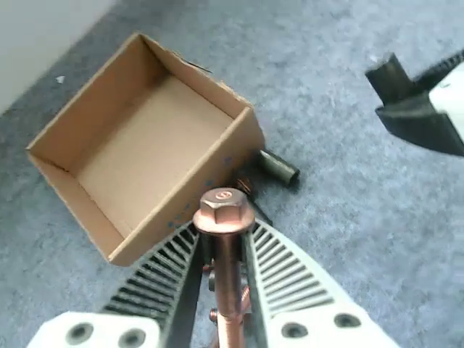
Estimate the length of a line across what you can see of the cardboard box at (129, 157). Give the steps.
Real size ~ 15.7 cm
Opposite edges: (73, 213), (210, 79)
Size in pixels = sqrt((210 - 73)**2 + (213 - 79)**2) = 192 px
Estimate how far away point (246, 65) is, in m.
0.326
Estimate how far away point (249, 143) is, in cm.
26.6
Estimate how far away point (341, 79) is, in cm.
29.0
